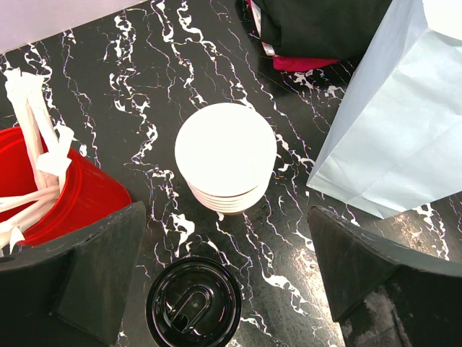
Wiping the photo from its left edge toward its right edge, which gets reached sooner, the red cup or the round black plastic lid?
The red cup.
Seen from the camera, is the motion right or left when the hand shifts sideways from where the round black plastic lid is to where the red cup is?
Left.
